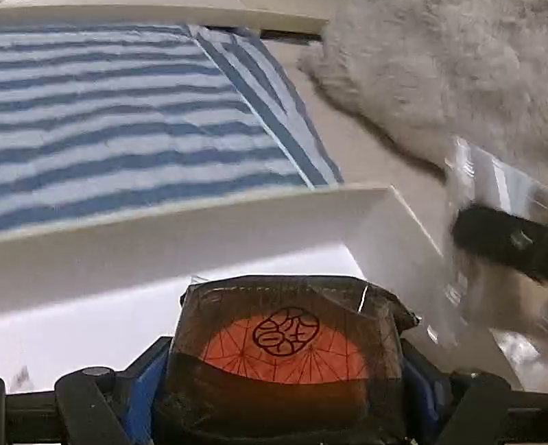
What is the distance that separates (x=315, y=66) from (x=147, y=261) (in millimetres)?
274

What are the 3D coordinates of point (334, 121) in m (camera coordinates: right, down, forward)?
(0.050, -0.084, 0.421)

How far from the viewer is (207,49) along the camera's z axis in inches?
15.31

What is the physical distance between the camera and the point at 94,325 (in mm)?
217

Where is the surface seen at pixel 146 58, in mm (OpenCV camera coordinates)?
(-92, -118, 349)

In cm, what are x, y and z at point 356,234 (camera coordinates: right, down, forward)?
(4.8, 0.7, 29.9)

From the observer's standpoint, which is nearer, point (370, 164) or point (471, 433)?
point (471, 433)

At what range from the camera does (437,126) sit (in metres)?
0.394

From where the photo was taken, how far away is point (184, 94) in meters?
0.332

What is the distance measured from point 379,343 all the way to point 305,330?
20 mm

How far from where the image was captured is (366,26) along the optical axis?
15.72 inches

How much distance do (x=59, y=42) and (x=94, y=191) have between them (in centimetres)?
14.9

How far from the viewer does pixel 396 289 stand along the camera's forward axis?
0.934ft

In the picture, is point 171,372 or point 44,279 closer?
point 171,372

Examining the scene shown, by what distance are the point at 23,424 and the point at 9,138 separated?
0.706ft

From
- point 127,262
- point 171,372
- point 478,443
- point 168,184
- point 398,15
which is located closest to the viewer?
point 478,443

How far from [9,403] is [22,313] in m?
0.133

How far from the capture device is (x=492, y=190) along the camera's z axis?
0.185 metres

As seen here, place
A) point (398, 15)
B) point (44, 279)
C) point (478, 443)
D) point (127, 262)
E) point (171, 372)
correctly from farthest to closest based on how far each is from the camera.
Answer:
point (398, 15) > point (127, 262) > point (44, 279) > point (171, 372) > point (478, 443)

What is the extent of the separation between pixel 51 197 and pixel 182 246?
7.5cm

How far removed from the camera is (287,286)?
0.148 meters

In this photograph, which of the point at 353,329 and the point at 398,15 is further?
the point at 398,15

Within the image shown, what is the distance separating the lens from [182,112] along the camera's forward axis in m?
0.318
